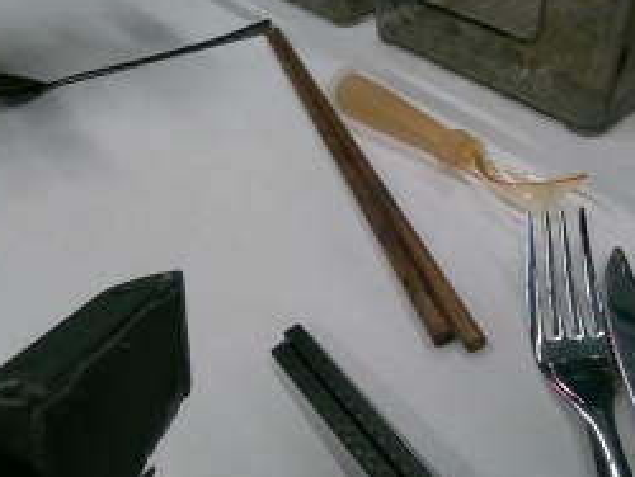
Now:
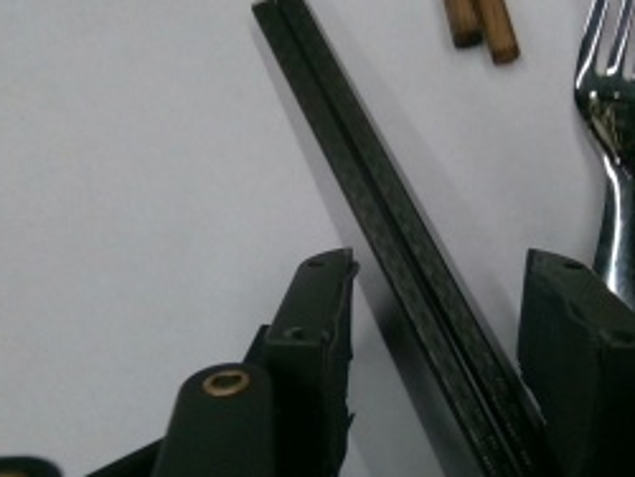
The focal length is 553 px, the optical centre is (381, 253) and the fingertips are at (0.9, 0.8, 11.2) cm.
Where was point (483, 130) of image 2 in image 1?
[478, 408]
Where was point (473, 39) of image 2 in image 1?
[448, 337]
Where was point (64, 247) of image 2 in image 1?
out of view
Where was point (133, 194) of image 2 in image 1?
out of view
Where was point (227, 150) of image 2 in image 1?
out of view
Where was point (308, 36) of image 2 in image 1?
[320, 363]
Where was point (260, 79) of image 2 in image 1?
[289, 409]
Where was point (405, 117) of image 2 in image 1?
[413, 412]
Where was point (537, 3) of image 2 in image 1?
[486, 299]
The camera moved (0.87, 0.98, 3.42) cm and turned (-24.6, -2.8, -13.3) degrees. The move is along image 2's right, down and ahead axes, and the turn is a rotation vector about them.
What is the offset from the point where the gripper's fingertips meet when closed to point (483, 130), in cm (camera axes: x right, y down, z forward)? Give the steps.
In image 1: (478, 408)
Lens distortion: small
Corrected for the turn = (478, 408) rotated by (24.6, 2.8, 13.3) degrees = (492, 189)
Disparity in y = 189 - 130 = 59 px
Pixels from centre = 189 - 253 = -64 px
Depth = (focal length * move down - pixels from centre * move ahead) / disparity = (553 * 0.98 - (-64) * 3.42) / 59 = (541.94 - (-218.88)) / 59 = 760.82 / 59 = 12.9 cm
Right of the camera = (x - centre x) * depth / focal length = (483 - 381) * 12.9 / 553 = 2.4 cm
Down from the camera = (y - centre y) * depth / focal length = (130 - 253) * 12.9 / 553 = -2.9 cm
From the fingertips = (right, down, depth) - fingertips = (2.4, -2.9, 12.9) - (0.9, 0.8, 11.2) = (1.5, -3.7, 1.7) cm
Between the fingers? no
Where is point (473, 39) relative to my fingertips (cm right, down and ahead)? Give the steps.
In image 1: (448, 337)
Lens distortion: small
Corrected for the turn = (448, 337) rotated by (24.6, 2.8, 13.3) degrees = (484, 114)
Disparity in y = 114 - 39 = 75 px
Pixels from centre = 114 - 253 = -139 px
Depth = (focal length * move down - pixels from centre * move ahead) / disparity = (553 * 0.98 - (-139) * 3.42) / 75 = (541.94 - (-475.38)) / 75 = 1017.32 / 75 = 13.6 cm
Right of the camera = (x - centre x) * depth / focal length = (473 - 381) * 13.6 / 553 = 2.3 cm
Down from the camera = (y - centre y) * depth / focal length = (39 - 253) * 13.6 / 553 = -5.3 cm
From the fingertips = (right, down, depth) - fingertips = (2.3, -5.3, 13.6) - (0.9, 0.8, 11.2) = (1.4, -6.1, 2.4) cm
Between the fingers? no
